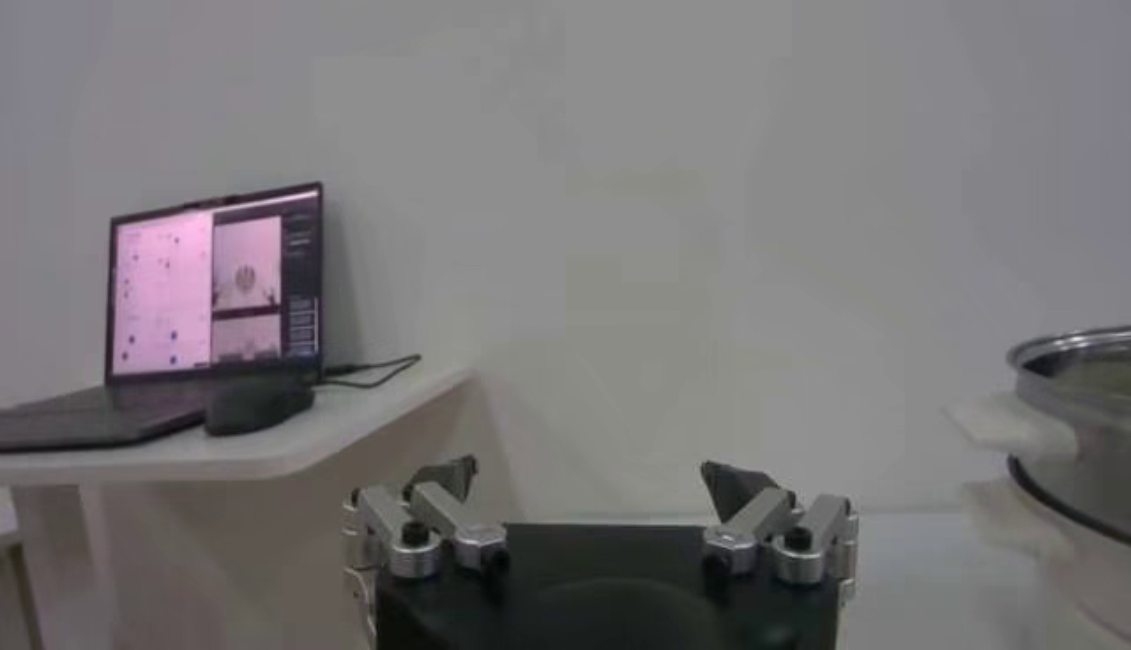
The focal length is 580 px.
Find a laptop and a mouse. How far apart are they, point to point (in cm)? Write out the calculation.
Laptop: at (214, 297), depth ≈ 78.4 cm
Mouse: at (260, 403), depth ≈ 50.7 cm
Offset in the image plane ≈ 23.6 cm
Depth offset = 78.4 - 50.7 = 27.7 cm
Straight-line distance = √(offset in the image plane² + depth offset²) = √(23.6² + 27.7²) = 36.4 cm
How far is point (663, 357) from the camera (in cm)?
68.2
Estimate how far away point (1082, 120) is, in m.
0.556
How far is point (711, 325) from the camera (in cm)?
66.6
